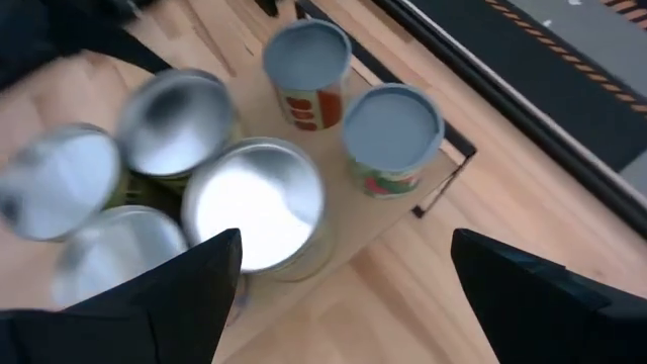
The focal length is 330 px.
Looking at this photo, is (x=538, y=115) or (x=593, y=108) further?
(x=593, y=108)

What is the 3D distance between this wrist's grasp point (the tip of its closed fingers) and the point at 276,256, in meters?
0.072

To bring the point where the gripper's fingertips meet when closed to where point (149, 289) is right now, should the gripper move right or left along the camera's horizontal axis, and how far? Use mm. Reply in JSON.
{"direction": "left", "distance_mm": 44}

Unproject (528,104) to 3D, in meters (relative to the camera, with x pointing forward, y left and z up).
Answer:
(0.415, -0.265, 0.101)

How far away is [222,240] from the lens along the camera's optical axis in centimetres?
9.4

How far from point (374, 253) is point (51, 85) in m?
0.571

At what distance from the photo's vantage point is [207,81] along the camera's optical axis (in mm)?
193

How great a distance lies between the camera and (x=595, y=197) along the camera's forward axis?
14.96 inches

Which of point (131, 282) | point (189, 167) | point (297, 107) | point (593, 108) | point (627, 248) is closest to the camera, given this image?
point (131, 282)

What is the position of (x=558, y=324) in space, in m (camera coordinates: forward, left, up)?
(0.066, -0.048, -0.028)

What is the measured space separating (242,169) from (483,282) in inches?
5.13

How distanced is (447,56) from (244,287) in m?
0.402

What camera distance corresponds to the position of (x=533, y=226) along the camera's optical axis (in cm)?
37.6

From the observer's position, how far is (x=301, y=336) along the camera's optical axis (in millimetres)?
362

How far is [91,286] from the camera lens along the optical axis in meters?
0.155

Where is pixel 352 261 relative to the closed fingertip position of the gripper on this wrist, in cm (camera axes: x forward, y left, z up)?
(27.5, -2.6, -7.2)

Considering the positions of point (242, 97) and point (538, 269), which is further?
point (242, 97)

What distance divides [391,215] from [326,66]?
0.121m

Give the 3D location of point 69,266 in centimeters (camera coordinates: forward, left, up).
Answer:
(15.7, 12.2, -4.0)

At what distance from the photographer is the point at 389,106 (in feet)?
0.729

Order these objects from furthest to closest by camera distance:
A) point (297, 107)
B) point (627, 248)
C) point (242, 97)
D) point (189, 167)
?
1. point (627, 248)
2. point (242, 97)
3. point (297, 107)
4. point (189, 167)

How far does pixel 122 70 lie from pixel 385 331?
54.0cm

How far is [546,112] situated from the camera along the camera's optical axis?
1316 millimetres

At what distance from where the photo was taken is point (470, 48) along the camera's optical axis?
1449mm

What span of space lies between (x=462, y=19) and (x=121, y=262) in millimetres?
1743

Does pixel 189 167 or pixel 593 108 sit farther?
pixel 593 108

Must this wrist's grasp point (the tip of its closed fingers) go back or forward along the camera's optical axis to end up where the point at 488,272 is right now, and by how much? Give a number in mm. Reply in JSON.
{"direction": "back", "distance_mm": 22}
